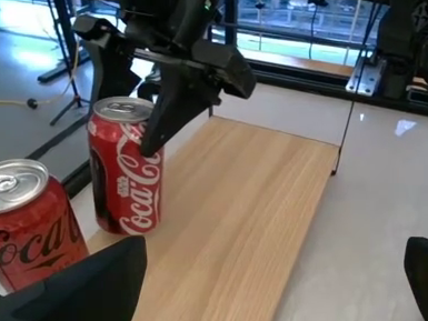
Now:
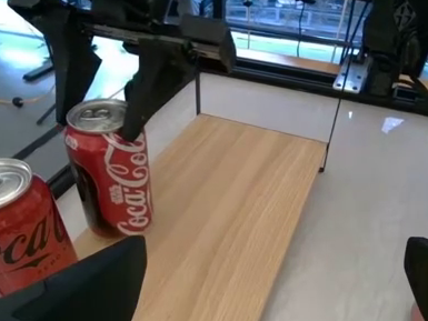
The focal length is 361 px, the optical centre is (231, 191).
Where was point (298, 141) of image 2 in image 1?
[310, 144]
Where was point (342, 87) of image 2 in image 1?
[356, 89]
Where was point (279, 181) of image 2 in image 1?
[291, 184]
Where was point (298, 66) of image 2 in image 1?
[310, 68]
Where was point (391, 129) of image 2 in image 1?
[404, 132]
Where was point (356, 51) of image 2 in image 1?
[369, 53]
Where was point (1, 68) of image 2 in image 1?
[17, 70]
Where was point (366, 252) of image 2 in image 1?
[378, 256]
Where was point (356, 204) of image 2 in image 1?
[368, 208]
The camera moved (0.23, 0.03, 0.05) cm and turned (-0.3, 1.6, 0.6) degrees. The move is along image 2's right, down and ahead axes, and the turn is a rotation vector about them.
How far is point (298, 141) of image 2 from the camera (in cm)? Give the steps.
Same point in image 1: (310, 144)
Lens distortion: small
Without the rotation = (310, 144) rotated by (0.3, -1.6, -0.6) degrees = (299, 142)
Disparity in x = 299 - 298 = 1 px, too small to triangulate
Estimated depth: about 49.6 cm
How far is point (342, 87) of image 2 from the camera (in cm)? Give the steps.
Same point in image 1: (356, 89)
Lens distortion: small
Without the rotation = (356, 89) rotated by (0.3, -1.6, -0.6) degrees = (344, 87)
Disparity in x = 344 - 342 = 2 px, too small to triangulate
Estimated depth: about 70.3 cm
